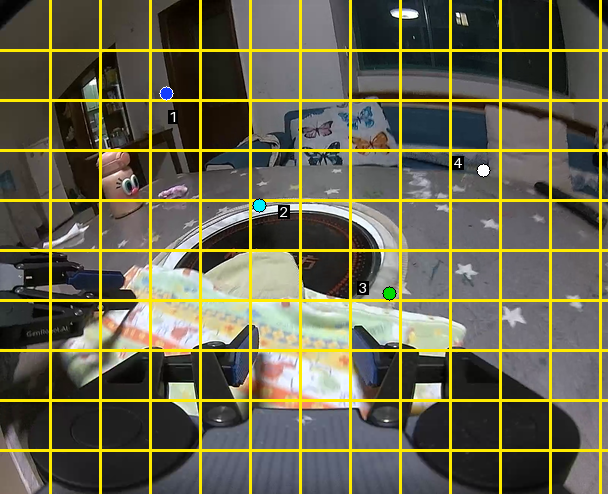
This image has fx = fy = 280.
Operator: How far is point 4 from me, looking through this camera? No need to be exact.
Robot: ~5ft.
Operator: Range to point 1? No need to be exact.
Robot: ~7ft.
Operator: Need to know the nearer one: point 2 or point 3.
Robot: Point 3.
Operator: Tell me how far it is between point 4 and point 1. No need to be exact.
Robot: ~9ft.
